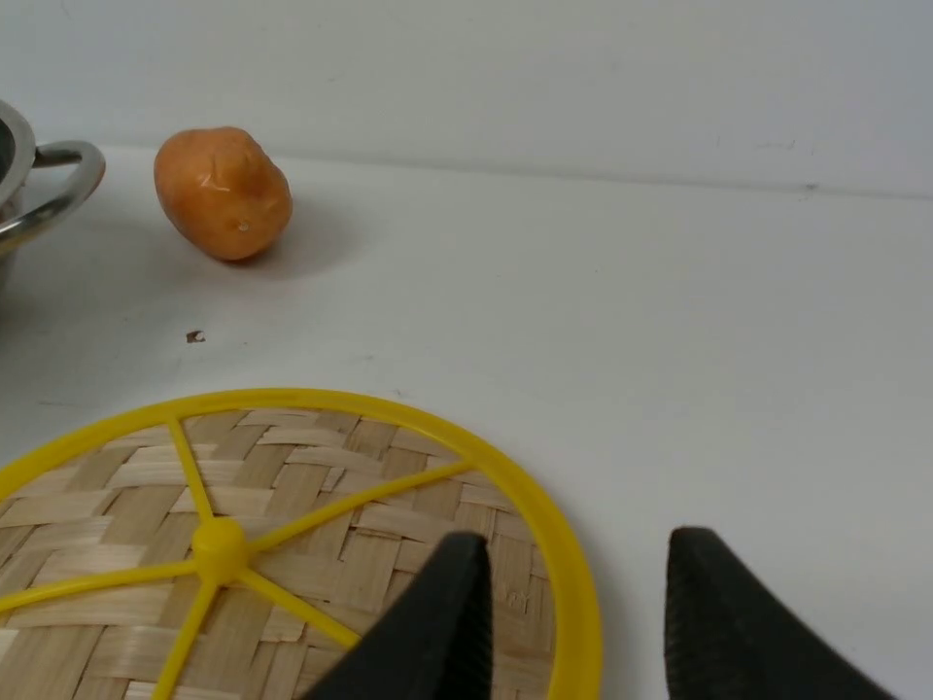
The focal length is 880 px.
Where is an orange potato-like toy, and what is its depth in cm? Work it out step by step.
Position in the image: (224, 195)
Endpoints: (175, 135), (267, 247)
Size in the image = √((267 - 175)² + (247 - 135)²) = 145 px
Real size ≈ 6.8 cm
Depth = focal length · real size / size in the image = 880 · 6.8 / 145 = 41.3 cm
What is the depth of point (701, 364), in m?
0.407
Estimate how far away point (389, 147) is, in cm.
56.6
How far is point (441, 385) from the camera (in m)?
0.385
